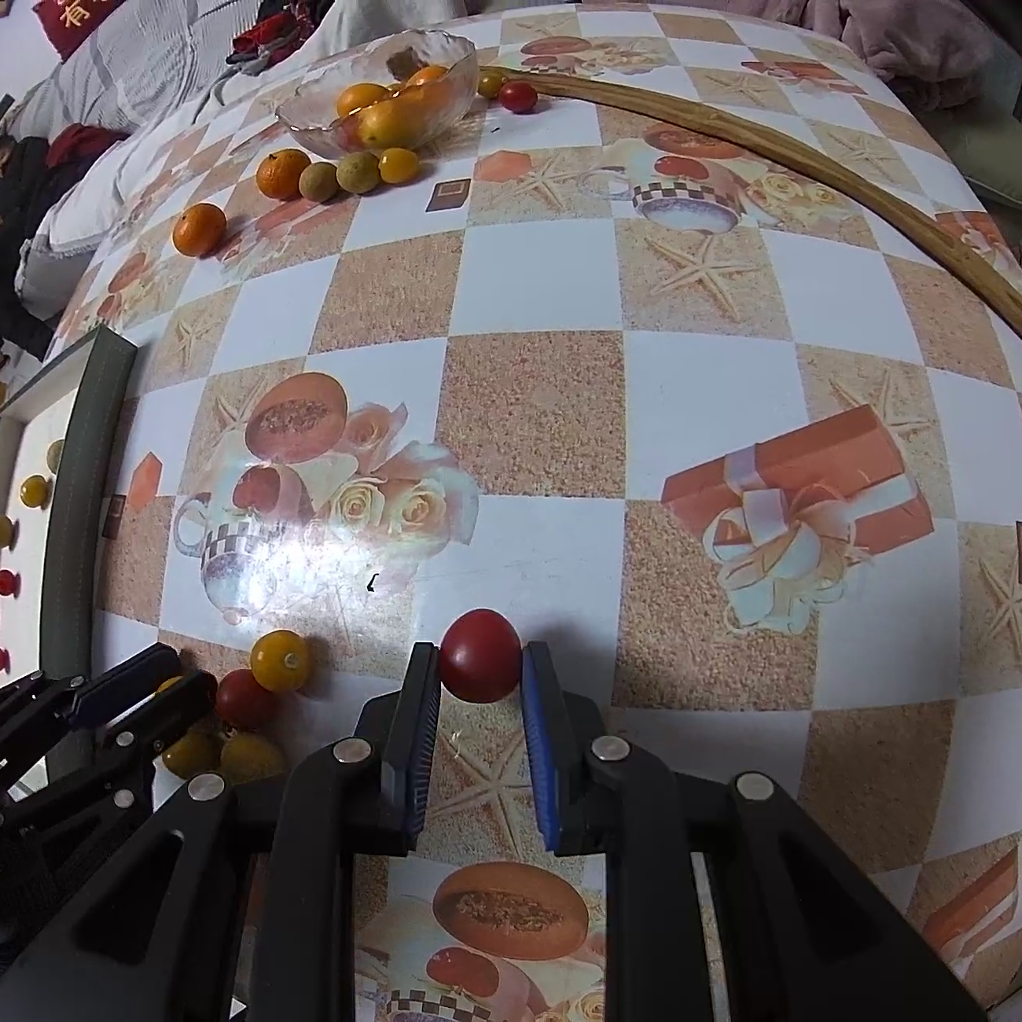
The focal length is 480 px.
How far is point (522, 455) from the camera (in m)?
0.157
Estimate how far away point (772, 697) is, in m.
0.121
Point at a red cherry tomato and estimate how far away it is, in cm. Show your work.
Pixel: (478, 665)
Edge pixels: (479, 608), (479, 702)
Size in pixels = 702 - 608 = 94 px
Actual size ~ 2.4 cm
Distance = focal length * actual size / size in pixels = 480 * 2.4 / 94 = 12.3 cm
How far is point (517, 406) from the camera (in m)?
0.162
